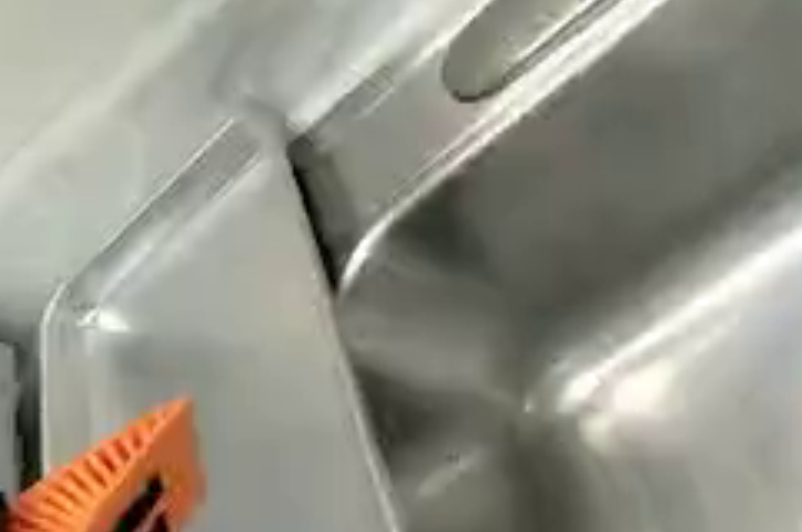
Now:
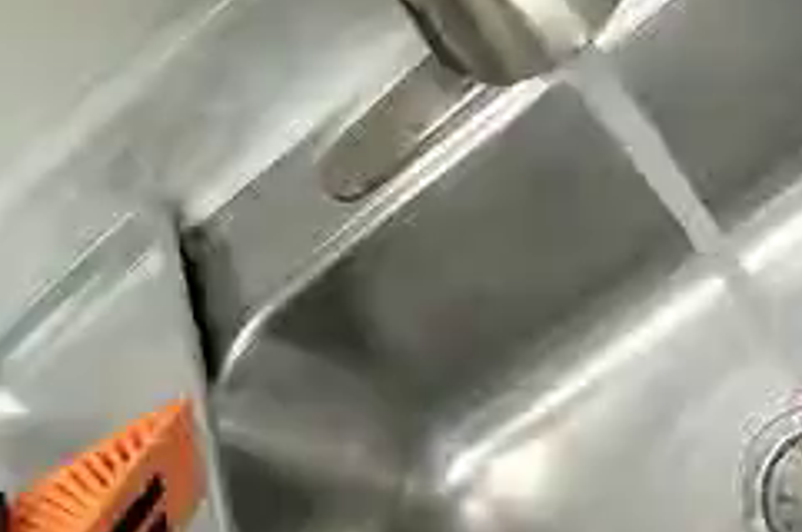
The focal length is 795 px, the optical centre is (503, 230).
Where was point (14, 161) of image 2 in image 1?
[113, 63]
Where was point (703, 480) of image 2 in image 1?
out of view
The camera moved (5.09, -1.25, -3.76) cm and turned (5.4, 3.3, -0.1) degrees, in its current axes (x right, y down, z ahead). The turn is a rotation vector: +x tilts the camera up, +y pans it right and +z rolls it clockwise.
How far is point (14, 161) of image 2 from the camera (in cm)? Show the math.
Match in image 1: (113, 63)
Lens distortion: small
With the camera's turn undone = (113, 63) rotated by (-5.4, -3.3, 0.1) degrees = (61, 135)
Disparity in x = 61 - 14 = 47 px
Pixels from centre = 61 - 503 = -442 px
Depth = (focal length × move right - pixels from centre × move ahead) / disparity = (795 × 5.09 - (-442) × (-3.76)) / 47 = (4046.55 - 1661.92) / 47 = 2384.63 / 47 = 50.7 cm
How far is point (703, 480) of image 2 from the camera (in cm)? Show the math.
Match in image 1: out of view, so can't triangulate
Depth by eye ≈ 51.7 cm
